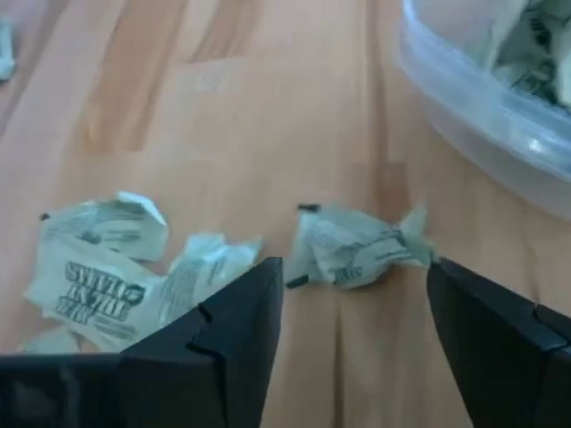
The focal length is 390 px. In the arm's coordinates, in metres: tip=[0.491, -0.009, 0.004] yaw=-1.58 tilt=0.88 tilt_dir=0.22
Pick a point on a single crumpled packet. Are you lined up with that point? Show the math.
Single crumpled packet: pixel (353, 247)
Going straight down, the gripper lands at: (367, 285)
Error right in the image ≈ -0.002 m
Error up in the image ≈ 0.009 m
Image right, in the arm's axes = (cos(yaw), sin(yaw)) = (cos(-1.58), sin(-1.58)) = (-0.009, -1.000)
Image up, in the arm's axes = (-sin(yaw), cos(yaw)) = (1.000, -0.009)
Move = error right * image right + error up * image up = -0.002 * (-0.009, -1.000) + 0.009 * (1.000, -0.009) = (0.009, 0.002) m
Target = tip + move = (0.491, -0.009) + (0.009, 0.002) = (0.500, -0.007) m
Length of the move = sqrt(0.009^2 + 0.002^2) = 0.009 m
Lined up (within 0.02 m)? 0.009 < 0.02, so yes
